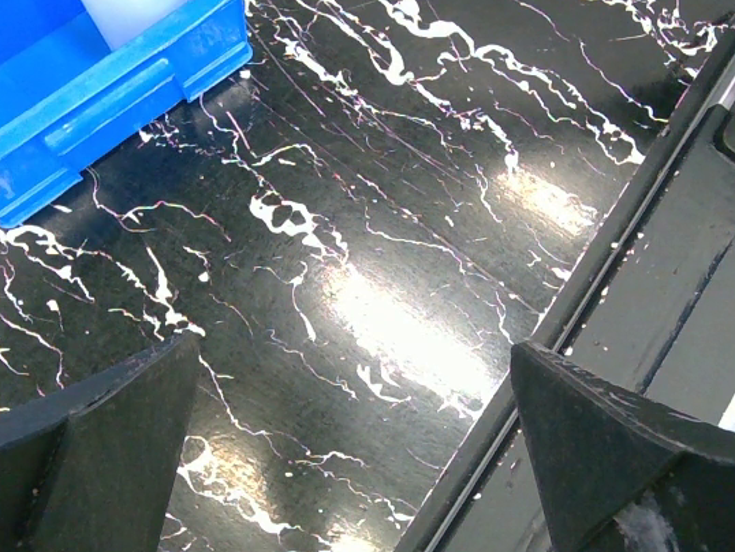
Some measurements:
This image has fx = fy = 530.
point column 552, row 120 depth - 0.379 m
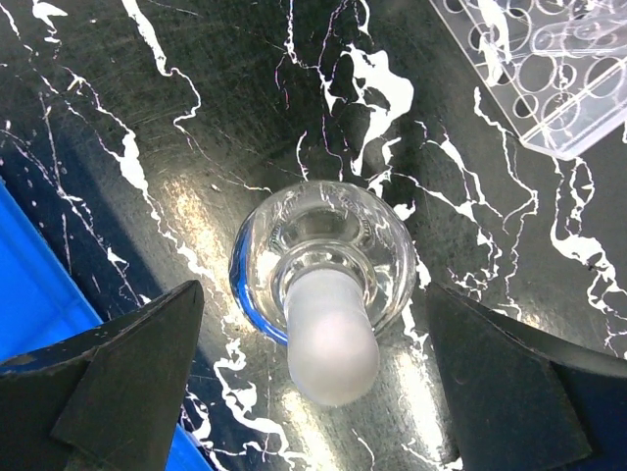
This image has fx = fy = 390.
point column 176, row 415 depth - 0.121 m
